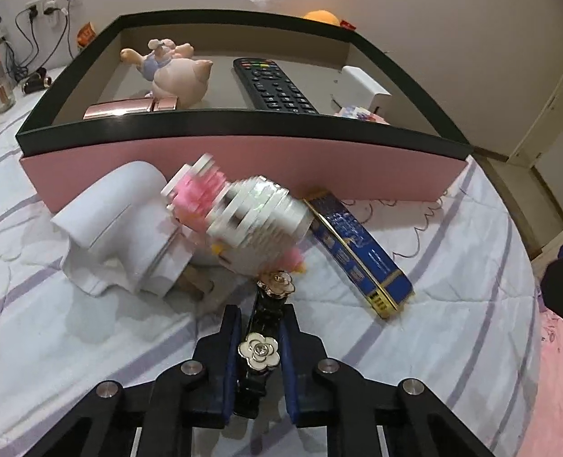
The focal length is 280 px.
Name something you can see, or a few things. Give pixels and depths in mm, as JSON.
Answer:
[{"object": "pink box", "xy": [245, 166], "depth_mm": 138}, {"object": "white hair dryer", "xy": [118, 234], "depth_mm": 88}, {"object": "black flower hair clip", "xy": [260, 351], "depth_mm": 93}]

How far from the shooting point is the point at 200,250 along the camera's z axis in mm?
118

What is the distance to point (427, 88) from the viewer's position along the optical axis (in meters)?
1.356

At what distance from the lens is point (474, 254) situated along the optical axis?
0.592 ft

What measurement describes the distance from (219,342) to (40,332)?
0.092m

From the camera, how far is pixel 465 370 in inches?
4.90

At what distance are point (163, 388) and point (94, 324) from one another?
6.4 centimetres

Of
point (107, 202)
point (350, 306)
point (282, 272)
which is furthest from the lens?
point (350, 306)

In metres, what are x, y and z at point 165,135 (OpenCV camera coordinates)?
(-0.051, -0.043, 0.113)

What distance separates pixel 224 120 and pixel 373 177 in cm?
9.8

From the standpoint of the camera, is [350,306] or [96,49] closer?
[350,306]

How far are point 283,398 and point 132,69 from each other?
1.023 ft

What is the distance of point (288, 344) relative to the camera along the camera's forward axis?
0.299 feet

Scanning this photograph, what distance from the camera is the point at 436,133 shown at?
7.64 inches

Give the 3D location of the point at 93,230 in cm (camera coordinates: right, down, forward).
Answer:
(-6.4, 0.0, 8.0)

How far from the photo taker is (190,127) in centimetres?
11.3

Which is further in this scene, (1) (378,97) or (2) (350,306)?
(1) (378,97)

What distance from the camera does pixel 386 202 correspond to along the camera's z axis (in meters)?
0.188
